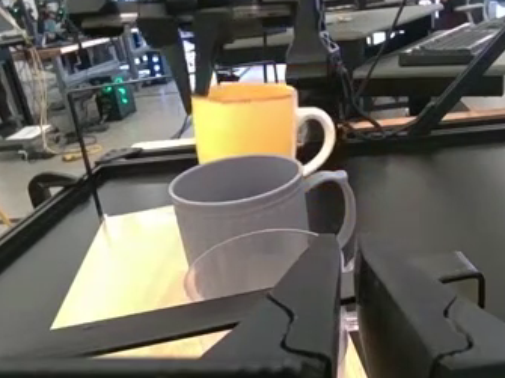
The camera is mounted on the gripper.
The along-axis distance from the fingertips to the handle at [320, 178] works out to 21.4 centimetres.
